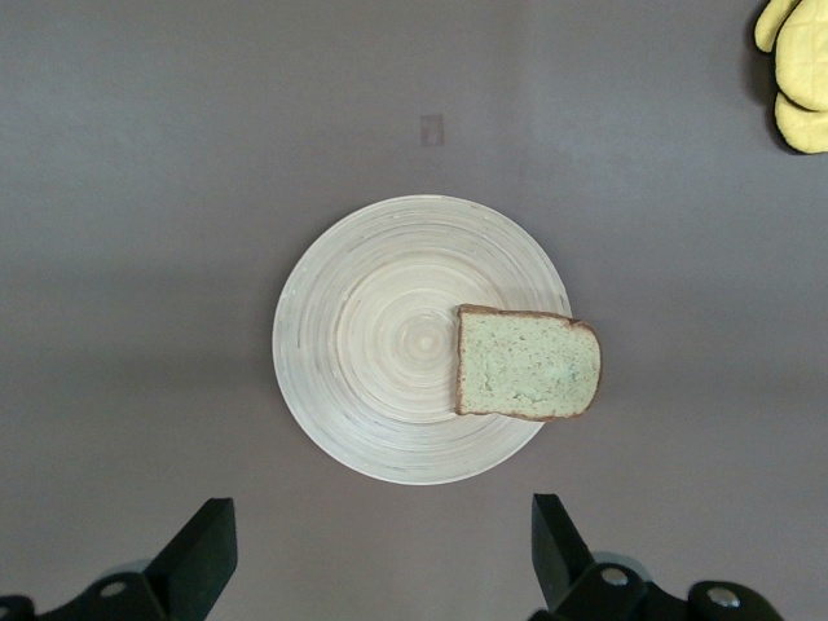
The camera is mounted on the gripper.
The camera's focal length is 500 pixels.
how far forward along the gripper's axis is the bread near (531, 365) relative to the finger tips
Use m. A rough figure will do. Number only. 0.33
The bread near (531, 365) is to the right of the end effector, true? (Y/N) Y
Which direction, up or down in its own view, must the hand go to point right at the plate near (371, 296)? up
what sideways move puts the gripper in line with the plate in m? A rough figure will do. Number only. Count right as positive. -0.04
